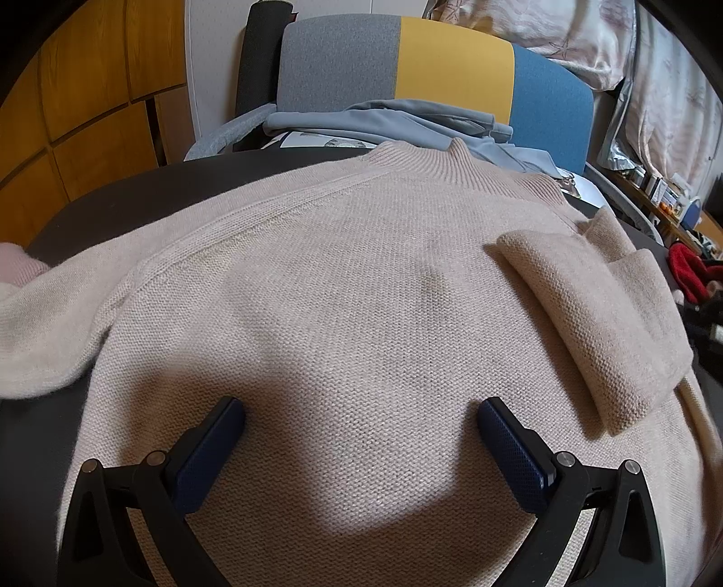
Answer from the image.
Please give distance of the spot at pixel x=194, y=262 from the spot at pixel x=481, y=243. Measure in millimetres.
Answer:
About 191 mm.
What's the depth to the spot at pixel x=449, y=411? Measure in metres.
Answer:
0.106 m.
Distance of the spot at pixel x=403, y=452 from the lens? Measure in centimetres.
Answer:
9.4 cm or so.
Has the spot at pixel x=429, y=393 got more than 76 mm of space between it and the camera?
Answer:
yes
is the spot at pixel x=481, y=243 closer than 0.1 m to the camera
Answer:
no
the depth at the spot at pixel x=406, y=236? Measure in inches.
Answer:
About 6.9 in.
